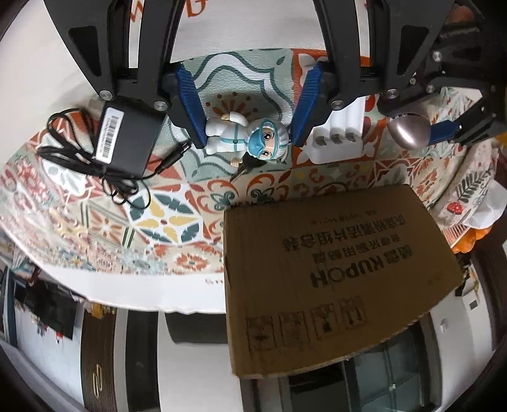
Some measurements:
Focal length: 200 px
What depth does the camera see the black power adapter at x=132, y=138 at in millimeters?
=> 100 millimetres or so.
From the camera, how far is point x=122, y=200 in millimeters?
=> 170 millimetres or so.
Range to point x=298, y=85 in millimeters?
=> Maybe 116 millimetres.
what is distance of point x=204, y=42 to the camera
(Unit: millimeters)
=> It's 91 millimetres away.
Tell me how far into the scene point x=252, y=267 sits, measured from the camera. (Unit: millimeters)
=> Point x=252, y=267 sits about 136 millimetres away.
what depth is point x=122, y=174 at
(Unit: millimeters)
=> About 120 millimetres from the camera.
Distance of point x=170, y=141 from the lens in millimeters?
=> Point x=170, y=141 sits about 135 millimetres away.
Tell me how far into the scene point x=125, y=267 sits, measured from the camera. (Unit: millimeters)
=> Close to 272 millimetres.
